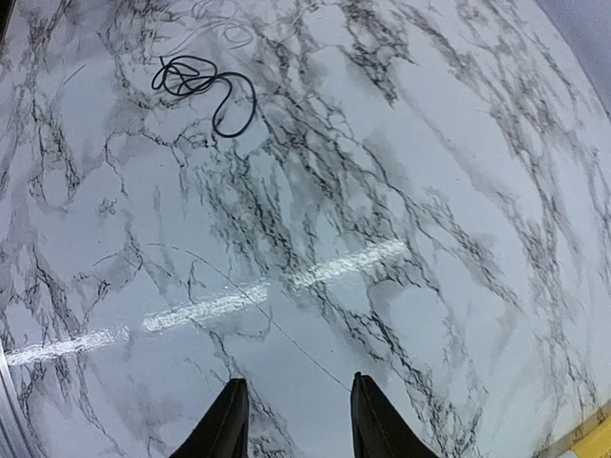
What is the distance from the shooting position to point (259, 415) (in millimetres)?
198

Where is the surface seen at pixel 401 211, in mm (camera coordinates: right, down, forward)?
(75, -11, 231)

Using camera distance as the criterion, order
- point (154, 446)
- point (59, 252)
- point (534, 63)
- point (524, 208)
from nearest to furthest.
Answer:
point (154, 446) < point (59, 252) < point (524, 208) < point (534, 63)

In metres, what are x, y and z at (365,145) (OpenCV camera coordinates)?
(0.050, -0.061, 0.239)

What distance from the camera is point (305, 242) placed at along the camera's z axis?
0.223m

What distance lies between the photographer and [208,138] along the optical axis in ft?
0.766

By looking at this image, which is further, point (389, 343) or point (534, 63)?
point (534, 63)

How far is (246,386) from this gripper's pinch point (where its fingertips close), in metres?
0.127

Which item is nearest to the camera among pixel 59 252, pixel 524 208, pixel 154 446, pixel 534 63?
pixel 154 446

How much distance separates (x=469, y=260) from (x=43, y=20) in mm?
513

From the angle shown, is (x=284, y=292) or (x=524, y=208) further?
(x=524, y=208)

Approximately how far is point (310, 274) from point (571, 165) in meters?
0.288

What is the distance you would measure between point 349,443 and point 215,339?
4.78 inches

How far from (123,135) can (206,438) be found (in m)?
0.239

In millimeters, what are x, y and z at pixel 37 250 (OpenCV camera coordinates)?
(-212, 20, 210)

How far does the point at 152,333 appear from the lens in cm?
20.5

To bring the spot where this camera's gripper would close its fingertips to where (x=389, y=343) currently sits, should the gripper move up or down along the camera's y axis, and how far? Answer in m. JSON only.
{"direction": "down", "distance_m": 0.029}

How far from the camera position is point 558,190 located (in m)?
0.244

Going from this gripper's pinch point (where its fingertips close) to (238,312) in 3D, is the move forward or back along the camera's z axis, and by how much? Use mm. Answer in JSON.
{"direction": "forward", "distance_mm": 118}

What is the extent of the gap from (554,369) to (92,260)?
395 mm

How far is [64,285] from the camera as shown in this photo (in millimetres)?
206

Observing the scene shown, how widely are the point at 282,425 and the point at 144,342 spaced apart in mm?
111

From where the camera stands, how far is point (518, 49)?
276 mm

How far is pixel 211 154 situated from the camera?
9.10 inches

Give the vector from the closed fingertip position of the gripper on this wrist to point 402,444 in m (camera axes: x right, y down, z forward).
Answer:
(0.022, -0.004, -0.035)

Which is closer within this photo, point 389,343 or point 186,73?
point 389,343

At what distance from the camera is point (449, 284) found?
0.222 metres
